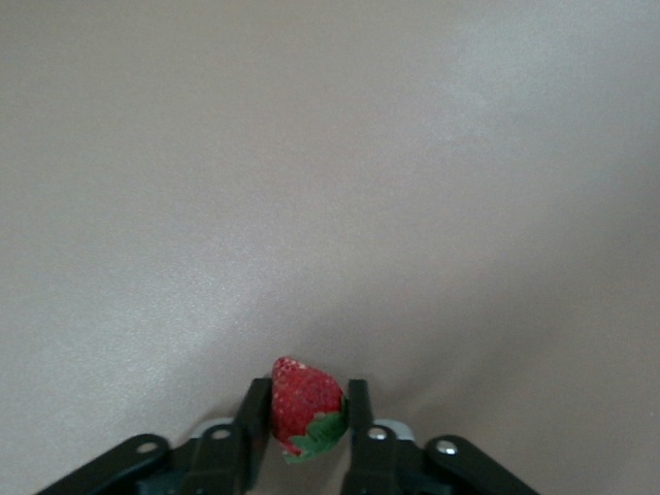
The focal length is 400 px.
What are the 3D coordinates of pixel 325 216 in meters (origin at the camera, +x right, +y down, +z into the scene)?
(-0.003, -0.016, 0.177)

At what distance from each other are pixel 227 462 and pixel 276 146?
12.8cm

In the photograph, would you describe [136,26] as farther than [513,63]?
No

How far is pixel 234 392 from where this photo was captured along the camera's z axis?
15.5 centimetres

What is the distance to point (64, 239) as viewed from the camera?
0.159 metres

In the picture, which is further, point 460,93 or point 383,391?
point 460,93

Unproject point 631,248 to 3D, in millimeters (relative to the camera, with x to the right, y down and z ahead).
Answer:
(148, -2, 196)

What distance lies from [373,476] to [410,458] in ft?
0.087

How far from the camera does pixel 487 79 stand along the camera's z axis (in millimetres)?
206

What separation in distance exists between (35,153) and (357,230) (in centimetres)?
13.9

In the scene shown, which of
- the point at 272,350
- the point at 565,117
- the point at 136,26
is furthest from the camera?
the point at 565,117

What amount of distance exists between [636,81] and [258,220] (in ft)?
0.730

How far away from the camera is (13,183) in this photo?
16.1 centimetres

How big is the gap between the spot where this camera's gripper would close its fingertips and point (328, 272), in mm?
54

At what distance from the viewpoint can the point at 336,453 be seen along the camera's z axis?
154 mm

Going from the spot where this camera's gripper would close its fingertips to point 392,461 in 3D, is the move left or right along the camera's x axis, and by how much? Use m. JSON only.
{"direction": "right", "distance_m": 0.026}

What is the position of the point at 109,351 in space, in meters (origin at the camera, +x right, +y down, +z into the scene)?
(-0.085, 0.038, 0.152)

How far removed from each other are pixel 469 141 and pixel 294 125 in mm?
86

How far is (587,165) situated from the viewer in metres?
0.203

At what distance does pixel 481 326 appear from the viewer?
0.175 metres

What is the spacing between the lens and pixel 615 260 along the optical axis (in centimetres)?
19.3

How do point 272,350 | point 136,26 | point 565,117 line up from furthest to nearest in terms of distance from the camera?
point 565,117 > point 136,26 > point 272,350

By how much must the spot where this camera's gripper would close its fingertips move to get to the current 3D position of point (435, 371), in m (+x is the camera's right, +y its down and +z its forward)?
(0.053, -0.012, 0.003)

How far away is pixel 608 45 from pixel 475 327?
183mm

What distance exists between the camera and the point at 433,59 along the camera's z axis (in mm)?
204

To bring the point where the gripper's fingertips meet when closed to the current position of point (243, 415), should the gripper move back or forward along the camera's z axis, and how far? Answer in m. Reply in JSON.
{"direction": "back", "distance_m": 0.033}
